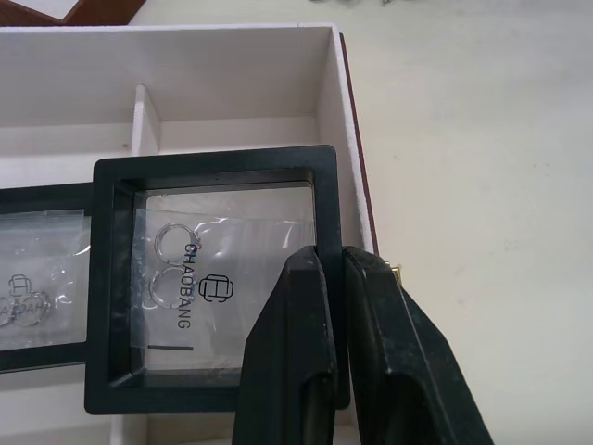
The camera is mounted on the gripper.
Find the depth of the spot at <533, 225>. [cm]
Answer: Roughly 17.3cm.
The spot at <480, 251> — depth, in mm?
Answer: Roughly 167mm.
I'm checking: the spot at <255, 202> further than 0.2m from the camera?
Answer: No.
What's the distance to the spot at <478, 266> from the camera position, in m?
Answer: Roughly 0.164m.
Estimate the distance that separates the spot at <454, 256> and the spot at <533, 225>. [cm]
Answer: Roughly 4.4cm.
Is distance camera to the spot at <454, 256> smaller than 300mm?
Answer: Yes.
